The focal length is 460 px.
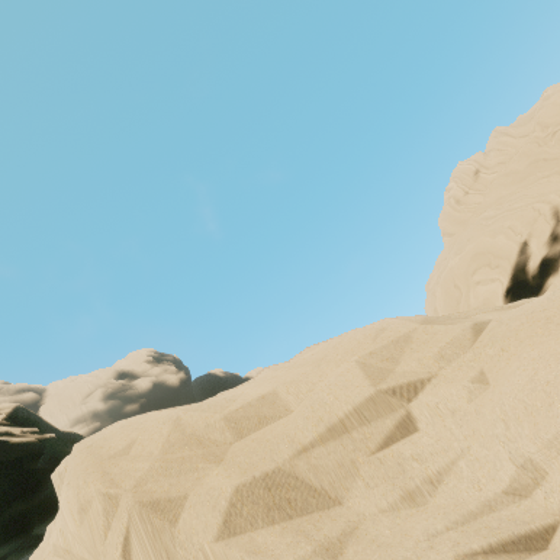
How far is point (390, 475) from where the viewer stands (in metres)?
1.92

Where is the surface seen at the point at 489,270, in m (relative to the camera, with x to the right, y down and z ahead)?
(15.83, -0.59, 33.51)

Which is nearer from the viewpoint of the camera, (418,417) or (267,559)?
(267,559)

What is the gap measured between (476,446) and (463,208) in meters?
50.4

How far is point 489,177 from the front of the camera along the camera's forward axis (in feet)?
161

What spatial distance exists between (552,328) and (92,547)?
263 centimetres

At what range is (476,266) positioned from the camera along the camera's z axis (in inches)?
1363

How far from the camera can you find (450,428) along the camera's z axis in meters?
1.94

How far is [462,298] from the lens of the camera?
119ft

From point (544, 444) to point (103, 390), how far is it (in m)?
87.4

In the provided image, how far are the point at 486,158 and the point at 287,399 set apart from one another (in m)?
55.2

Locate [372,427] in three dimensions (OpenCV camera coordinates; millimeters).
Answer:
(447, 713, 2120)

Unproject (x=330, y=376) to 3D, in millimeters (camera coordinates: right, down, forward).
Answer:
(295, 562, 2585)

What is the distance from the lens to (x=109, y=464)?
2726 millimetres

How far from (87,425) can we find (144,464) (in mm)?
78832

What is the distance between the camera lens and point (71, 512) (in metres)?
2.70

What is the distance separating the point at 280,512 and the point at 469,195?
5213cm

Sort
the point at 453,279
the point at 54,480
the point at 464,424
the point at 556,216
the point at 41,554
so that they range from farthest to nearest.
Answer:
the point at 453,279 > the point at 556,216 > the point at 54,480 > the point at 41,554 > the point at 464,424

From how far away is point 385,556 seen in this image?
1.57 meters

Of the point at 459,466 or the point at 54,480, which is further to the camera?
the point at 54,480

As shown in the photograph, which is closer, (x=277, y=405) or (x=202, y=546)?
(x=202, y=546)

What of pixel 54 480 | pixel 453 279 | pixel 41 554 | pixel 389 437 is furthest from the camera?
pixel 453 279

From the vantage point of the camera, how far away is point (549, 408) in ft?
5.08
